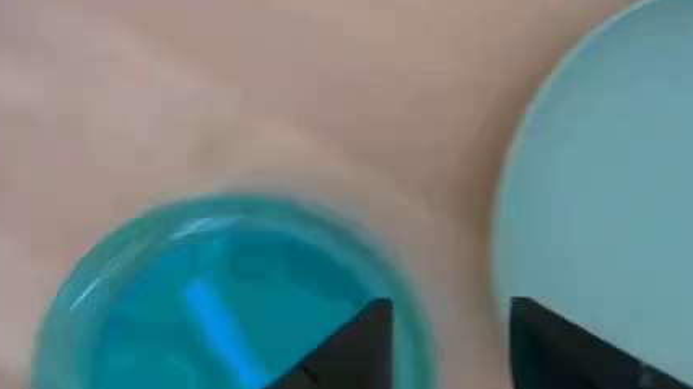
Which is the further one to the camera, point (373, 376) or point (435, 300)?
point (435, 300)

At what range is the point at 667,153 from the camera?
23.0 cm

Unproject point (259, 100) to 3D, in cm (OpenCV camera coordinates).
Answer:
(-3.4, -3.8, 21.9)

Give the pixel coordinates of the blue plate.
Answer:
(226, 337)

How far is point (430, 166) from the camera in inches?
8.85

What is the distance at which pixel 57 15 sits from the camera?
21.3 cm

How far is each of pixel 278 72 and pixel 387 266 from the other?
0.298 feet

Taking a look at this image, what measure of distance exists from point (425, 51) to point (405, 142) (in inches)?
1.52

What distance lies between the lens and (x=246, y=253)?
219 millimetres

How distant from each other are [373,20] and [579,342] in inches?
6.79

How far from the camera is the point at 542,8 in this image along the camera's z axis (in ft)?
0.736

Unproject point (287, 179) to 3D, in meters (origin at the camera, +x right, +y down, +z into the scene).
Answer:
(-0.024, -0.006, 0.221)

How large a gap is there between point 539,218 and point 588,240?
2.6cm

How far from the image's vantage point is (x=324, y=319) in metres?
0.223

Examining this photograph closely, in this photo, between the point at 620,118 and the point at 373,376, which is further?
the point at 620,118

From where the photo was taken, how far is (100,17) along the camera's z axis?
0.702ft

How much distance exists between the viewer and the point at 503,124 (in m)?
0.226
